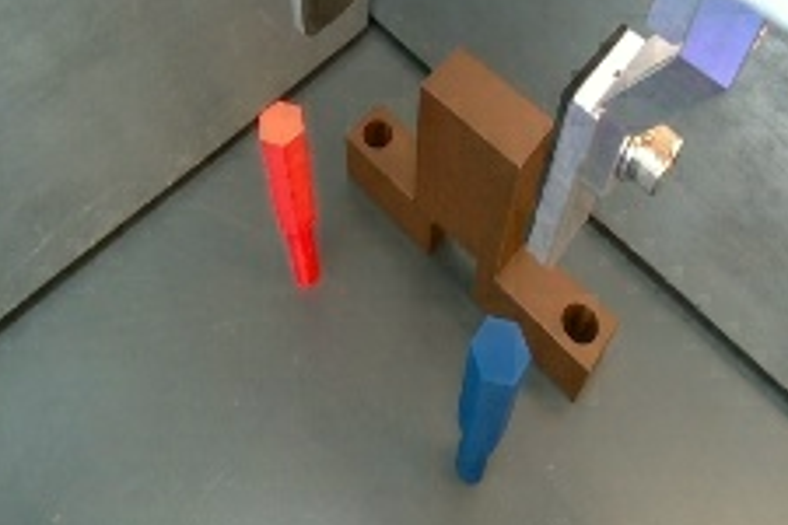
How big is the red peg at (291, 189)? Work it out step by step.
Actual size ≈ 9.8 cm
Endpoints: (277, 103), (308, 286)
Apparent size = √((308 - 277)² + (286 - 103)²) = 186 px
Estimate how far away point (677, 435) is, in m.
0.293
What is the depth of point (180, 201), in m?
0.363
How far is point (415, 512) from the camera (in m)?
0.274
